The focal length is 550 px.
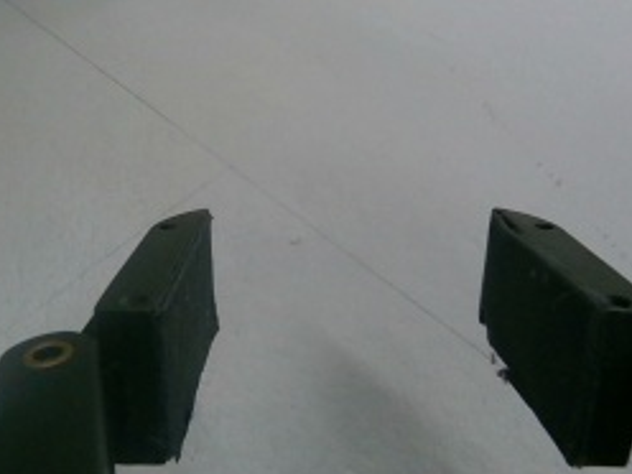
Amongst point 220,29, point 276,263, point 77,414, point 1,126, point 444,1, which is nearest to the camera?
point 77,414

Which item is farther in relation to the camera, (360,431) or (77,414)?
(360,431)

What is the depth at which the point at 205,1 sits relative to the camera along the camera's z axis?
0.233m

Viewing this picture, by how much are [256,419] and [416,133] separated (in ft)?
0.366

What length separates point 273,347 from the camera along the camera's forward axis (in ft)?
0.467

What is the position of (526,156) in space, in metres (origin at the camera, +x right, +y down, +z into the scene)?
(0.071, -0.027, 0.190)

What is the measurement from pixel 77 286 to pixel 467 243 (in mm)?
112

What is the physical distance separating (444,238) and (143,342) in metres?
0.114

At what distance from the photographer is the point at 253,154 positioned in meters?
0.182

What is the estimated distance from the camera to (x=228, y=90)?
200mm

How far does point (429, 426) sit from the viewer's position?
0.438ft

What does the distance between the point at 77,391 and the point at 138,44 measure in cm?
18.3

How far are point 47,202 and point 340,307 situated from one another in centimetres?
9.4

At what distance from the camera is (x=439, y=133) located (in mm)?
194

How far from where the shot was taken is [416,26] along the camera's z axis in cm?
23.1

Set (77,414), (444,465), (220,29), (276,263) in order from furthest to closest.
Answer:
(220,29)
(276,263)
(444,465)
(77,414)

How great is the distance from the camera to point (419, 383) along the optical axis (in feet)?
0.459

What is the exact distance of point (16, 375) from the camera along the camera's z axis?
63mm

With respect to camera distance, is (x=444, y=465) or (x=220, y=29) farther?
(x=220, y=29)

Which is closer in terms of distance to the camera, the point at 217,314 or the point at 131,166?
the point at 217,314

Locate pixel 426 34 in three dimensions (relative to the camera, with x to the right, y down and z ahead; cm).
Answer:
(4.6, -8.4, 22.9)

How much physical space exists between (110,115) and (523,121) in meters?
0.146

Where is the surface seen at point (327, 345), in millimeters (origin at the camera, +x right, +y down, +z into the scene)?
(3, 28, 144)
